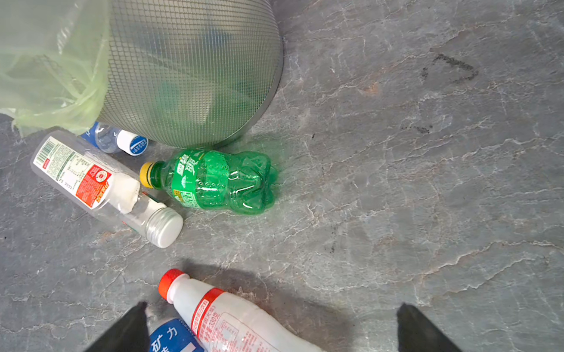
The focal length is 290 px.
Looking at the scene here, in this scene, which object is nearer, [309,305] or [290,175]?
[309,305]

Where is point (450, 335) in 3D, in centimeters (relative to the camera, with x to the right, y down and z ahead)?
(14.2, 12.6, 26.0)

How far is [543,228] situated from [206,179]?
0.30 m

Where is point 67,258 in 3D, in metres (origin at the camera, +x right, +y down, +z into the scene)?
(-0.303, 0.107, 0.401)

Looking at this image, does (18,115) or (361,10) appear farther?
(361,10)

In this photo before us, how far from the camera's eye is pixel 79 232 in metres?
0.40

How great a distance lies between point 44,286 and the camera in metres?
0.41

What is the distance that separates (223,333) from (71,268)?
0.28m

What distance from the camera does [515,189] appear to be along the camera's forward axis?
0.864 feet

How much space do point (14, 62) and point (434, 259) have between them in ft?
1.06

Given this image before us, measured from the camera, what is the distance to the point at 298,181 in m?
0.32

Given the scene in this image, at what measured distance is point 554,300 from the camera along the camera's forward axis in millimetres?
244

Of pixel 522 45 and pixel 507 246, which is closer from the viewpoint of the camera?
pixel 507 246

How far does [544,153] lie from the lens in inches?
10.28

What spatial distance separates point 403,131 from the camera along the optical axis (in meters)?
0.30

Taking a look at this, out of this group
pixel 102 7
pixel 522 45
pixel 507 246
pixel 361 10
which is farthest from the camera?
pixel 361 10

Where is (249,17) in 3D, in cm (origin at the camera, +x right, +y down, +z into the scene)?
(-3.0, -13.6, 25.6)

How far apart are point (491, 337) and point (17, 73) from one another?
0.37 meters

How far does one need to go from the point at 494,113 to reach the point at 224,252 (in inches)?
11.86

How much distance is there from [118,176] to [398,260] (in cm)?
31.5

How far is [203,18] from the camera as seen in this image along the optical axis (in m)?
0.21

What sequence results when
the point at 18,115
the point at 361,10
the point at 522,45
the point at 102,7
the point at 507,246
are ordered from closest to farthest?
the point at 102,7
the point at 18,115
the point at 507,246
the point at 522,45
the point at 361,10

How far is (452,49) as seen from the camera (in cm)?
29.7
